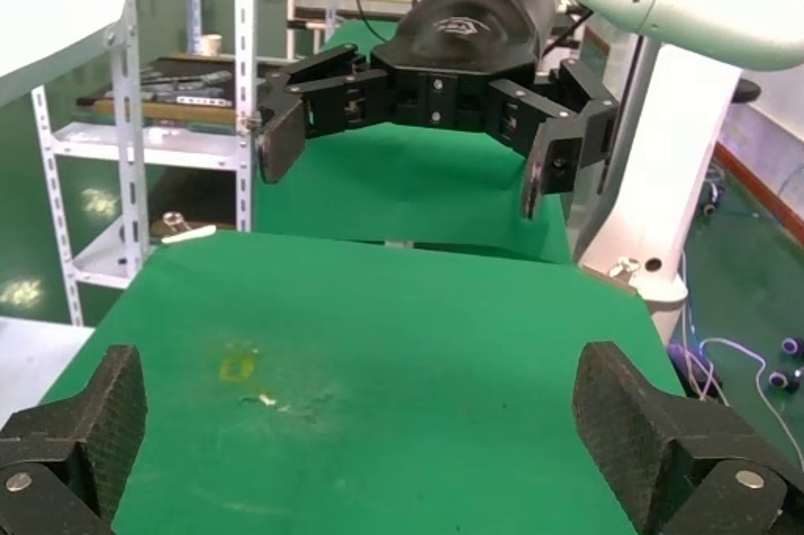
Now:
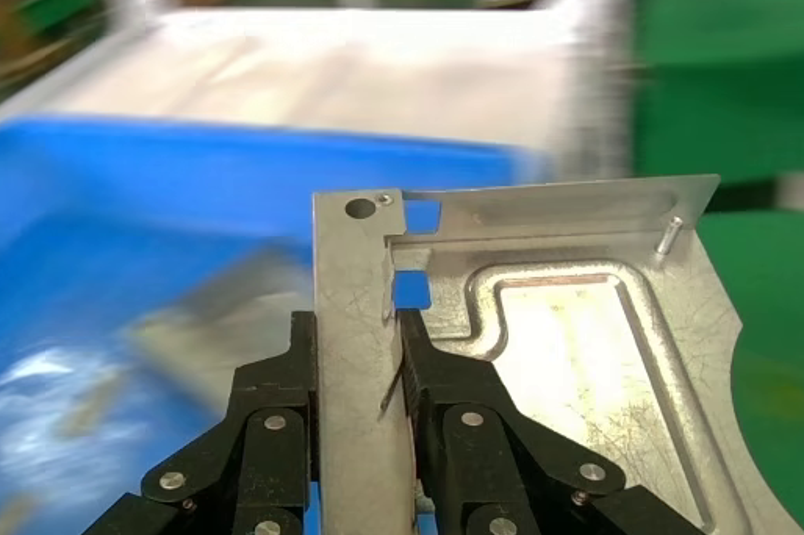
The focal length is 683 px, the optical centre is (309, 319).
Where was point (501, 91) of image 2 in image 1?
[18, 35]
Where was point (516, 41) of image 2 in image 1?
[69, 10]
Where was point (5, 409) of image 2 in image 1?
out of view
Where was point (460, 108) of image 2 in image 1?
out of view
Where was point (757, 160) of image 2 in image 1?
[360, 214]
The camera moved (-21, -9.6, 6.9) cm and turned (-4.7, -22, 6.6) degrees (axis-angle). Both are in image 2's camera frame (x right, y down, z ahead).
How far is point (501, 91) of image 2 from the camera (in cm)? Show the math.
Match in image 1: (18, 35)
Lens distortion: small
Corrected for the turn = (18, 35) rotated by (4.7, 22, -6.6) degrees = (260, 15)
Shift in x = 260 - 501 = -241 px
Pixels from centre = 260 - 309 = -49 px
Depth = (focal length × move right - pixels from centre × move ahead) / shift = (683 × (-21) - (-49) × 6.9) / (-241) = (-14343 - (-338.1)) / (-241) = -14004.9 / (-241) = 58.1 cm
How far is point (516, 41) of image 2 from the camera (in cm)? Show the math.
Match in image 1: (69, 10)
Lens distortion: small
Corrected for the turn = (69, 10) rotated by (4.7, 22, -6.6) degrees = (301, -23)
Shift in x = 301 - 516 = -215 px
Pixels from centre = 301 - 309 = -8 px
Depth = (focal length × move right - pixels from centre × move ahead) / shift = (683 × (-21) - (-8) × 6.9) / (-215) = (-14343 - (-55.2)) / (-215) = -14287.8 / (-215) = 66.5 cm
